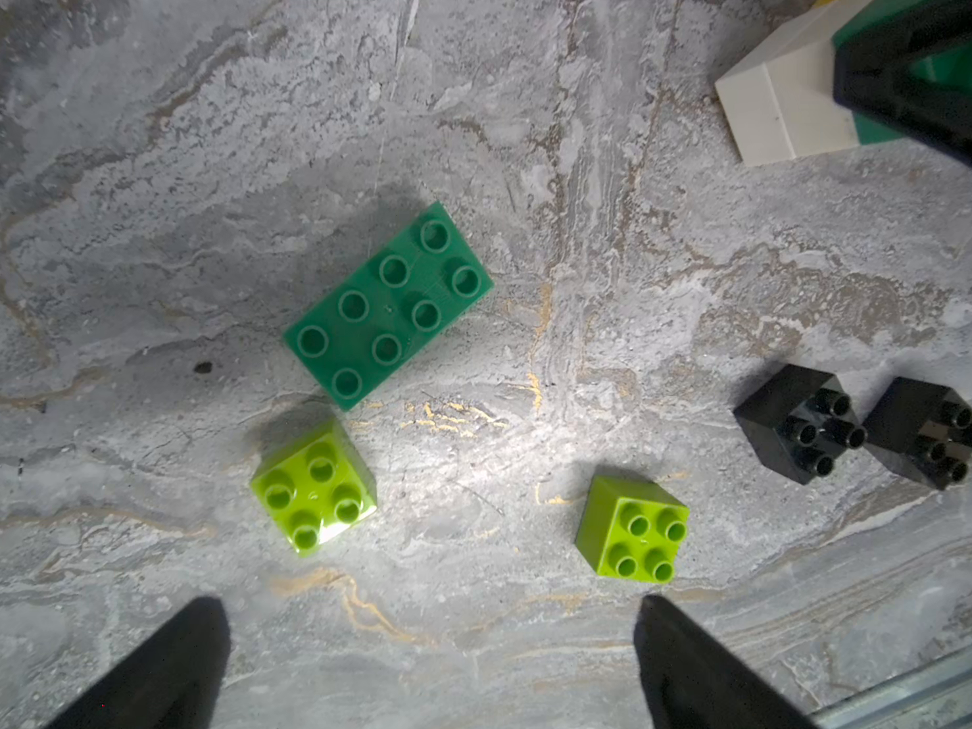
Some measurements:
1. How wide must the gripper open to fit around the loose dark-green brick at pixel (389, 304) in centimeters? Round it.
3 cm
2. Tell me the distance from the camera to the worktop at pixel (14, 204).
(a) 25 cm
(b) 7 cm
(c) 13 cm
c
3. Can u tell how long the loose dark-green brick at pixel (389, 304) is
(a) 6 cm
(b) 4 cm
a
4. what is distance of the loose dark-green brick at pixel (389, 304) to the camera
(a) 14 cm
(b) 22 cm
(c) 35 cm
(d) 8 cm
a
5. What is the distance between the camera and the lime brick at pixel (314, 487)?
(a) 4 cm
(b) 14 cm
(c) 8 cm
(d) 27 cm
b
